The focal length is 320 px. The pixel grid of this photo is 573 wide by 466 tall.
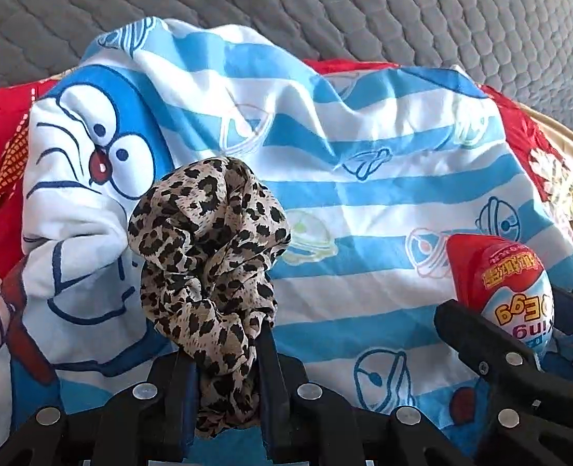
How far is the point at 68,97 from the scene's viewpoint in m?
0.114

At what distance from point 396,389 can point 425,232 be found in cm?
10.0

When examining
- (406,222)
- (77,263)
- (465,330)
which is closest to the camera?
(77,263)

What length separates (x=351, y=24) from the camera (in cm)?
37.8

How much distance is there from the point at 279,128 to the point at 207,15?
0.271 m

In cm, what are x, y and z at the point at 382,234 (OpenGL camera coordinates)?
(5.7, 0.0, -18.3)

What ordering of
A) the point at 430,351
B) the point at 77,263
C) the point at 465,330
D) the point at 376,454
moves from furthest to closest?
the point at 430,351, the point at 465,330, the point at 77,263, the point at 376,454

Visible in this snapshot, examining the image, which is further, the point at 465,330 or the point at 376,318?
the point at 376,318

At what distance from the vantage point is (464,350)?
0.354 ft

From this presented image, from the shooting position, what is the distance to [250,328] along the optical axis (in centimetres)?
10.1

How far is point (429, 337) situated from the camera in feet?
0.480

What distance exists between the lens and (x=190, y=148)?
157 millimetres

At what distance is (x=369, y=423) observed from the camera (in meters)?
0.070

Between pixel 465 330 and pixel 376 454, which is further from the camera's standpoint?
pixel 465 330

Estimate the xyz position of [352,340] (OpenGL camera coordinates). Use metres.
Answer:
(0.031, -0.048, -0.139)

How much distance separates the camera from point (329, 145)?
7.12 inches

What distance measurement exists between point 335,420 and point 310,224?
0.122m

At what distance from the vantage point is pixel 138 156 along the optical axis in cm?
14.6

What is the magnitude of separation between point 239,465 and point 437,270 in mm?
146

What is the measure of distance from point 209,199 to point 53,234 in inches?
2.30

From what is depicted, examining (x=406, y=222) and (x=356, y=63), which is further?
(x=356, y=63)

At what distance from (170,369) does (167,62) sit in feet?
0.439

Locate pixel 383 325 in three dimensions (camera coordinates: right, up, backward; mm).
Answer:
(49, -44, -147)
